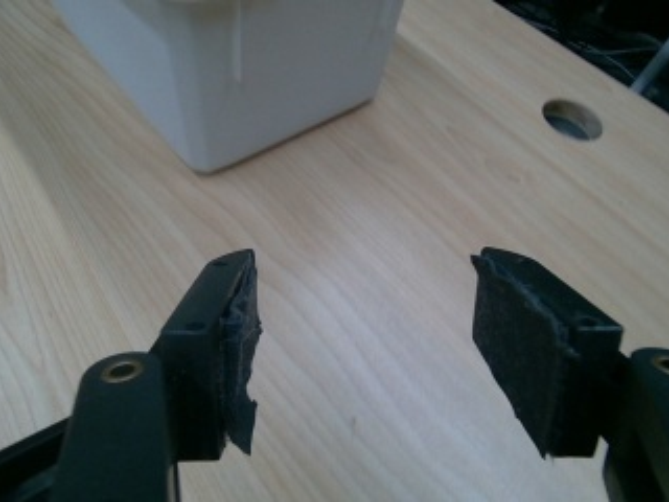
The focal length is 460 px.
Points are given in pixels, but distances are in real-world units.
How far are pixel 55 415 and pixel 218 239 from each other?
11.4cm

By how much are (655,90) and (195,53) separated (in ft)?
6.14

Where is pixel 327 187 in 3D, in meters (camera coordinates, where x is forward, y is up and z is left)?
(0.288, 0.040, 0.005)

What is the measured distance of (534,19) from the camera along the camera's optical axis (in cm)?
171.4

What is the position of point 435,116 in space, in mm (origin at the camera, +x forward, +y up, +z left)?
(343, 101, -76)

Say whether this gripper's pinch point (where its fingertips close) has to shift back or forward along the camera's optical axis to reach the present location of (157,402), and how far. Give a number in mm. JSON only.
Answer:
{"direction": "back", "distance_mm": 53}

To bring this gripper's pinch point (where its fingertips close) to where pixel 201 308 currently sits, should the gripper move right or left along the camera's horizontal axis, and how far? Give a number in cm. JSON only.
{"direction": "left", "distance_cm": 3.0}

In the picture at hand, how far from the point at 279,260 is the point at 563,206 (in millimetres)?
197

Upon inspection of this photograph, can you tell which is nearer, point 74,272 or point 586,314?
point 586,314

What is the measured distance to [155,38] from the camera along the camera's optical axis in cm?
21.7

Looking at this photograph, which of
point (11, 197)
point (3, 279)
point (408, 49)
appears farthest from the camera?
point (408, 49)

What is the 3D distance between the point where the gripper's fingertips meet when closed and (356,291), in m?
0.14

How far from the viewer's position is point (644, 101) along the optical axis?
0.39 m

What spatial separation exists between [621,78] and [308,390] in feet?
6.04

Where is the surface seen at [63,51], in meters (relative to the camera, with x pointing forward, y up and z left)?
(0.328, 0.147, 0.200)

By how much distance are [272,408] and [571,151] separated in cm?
28.6

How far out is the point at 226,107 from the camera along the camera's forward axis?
24.6 centimetres

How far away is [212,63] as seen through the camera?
0.719ft

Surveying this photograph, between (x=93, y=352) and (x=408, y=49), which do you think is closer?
(x=93, y=352)

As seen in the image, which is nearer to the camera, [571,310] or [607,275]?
[571,310]

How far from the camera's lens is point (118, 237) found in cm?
24.6

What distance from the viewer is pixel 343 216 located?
0.908 feet

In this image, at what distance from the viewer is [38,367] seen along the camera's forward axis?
0.20 meters

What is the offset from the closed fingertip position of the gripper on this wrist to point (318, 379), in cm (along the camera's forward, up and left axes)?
(10.6, -5.3, 1.5)

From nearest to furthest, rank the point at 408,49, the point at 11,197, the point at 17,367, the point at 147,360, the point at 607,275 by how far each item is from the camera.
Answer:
the point at 147,360 < the point at 17,367 < the point at 11,197 < the point at 607,275 < the point at 408,49

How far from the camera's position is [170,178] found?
27.4 cm
